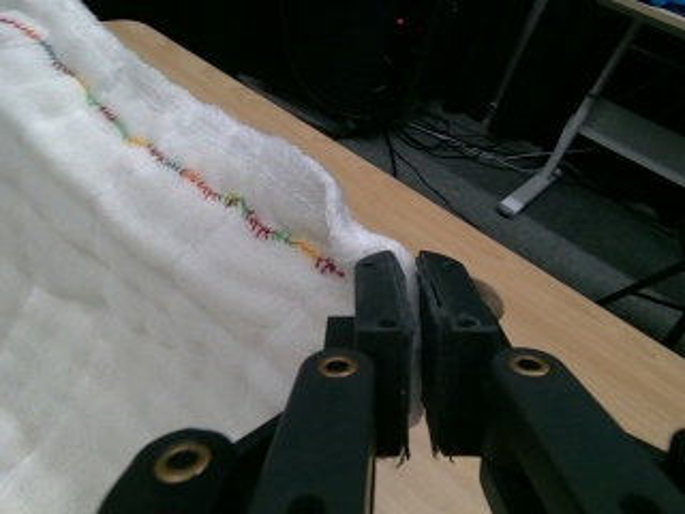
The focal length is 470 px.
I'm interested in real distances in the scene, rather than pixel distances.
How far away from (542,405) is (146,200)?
0.514 feet

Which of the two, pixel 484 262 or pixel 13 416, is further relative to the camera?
pixel 484 262

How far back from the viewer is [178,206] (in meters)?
0.17

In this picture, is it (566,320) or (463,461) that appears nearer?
(463,461)

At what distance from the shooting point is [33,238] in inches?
8.61

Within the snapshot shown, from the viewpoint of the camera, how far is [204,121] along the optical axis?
0.595ft

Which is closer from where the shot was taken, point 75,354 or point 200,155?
point 200,155

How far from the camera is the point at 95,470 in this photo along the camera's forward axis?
0.21 meters

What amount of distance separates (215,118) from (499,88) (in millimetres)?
2178

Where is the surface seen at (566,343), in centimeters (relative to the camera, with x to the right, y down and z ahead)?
(17.3, 6.7, 35.0)

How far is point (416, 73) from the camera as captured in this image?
1845mm

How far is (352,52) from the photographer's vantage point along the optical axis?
5.487ft

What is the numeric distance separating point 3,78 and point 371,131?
178.4 centimetres

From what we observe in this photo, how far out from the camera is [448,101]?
224.9 cm

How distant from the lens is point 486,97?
2.14m

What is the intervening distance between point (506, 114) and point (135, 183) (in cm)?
217.8

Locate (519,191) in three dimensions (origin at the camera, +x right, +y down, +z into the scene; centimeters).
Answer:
(67.9, -25.1, 175.1)
